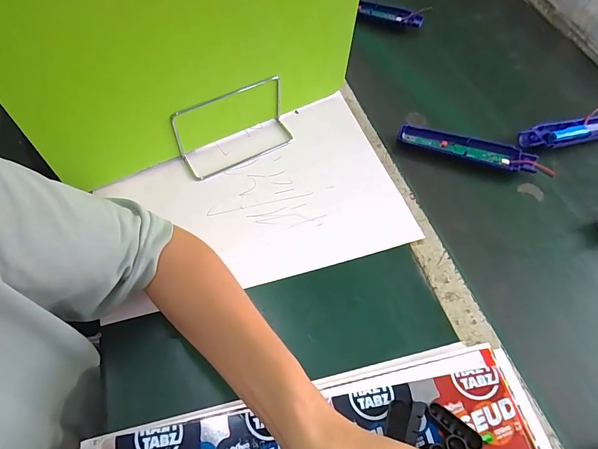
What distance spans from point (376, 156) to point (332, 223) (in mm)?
120

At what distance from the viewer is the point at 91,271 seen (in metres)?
0.28

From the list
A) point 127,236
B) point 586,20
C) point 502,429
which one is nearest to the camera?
point 127,236

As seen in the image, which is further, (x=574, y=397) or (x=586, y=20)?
(x=586, y=20)

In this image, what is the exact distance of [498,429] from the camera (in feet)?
1.12

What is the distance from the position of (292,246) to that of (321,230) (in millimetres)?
39

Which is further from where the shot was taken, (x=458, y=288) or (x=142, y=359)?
(x=458, y=288)

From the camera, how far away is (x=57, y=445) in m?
0.32

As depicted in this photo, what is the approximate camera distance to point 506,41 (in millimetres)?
660

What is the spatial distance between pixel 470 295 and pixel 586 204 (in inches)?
8.17

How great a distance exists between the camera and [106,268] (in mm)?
293

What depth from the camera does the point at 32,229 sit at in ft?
0.79

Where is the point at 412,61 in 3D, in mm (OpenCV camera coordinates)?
(189, -275, 657)

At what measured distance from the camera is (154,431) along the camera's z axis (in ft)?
1.05

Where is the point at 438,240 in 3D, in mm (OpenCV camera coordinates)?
(159, 18, 452)

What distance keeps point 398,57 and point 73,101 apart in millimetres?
513

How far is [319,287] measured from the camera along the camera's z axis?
415mm

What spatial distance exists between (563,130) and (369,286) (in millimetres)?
366

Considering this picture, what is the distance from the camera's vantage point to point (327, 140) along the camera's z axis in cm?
51.9

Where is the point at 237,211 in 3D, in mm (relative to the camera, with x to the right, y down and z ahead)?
(-76, -17, 458)

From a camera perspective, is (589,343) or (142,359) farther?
(589,343)

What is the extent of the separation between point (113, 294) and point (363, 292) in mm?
254

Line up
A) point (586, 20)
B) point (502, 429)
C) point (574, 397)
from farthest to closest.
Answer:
point (586, 20) → point (574, 397) → point (502, 429)
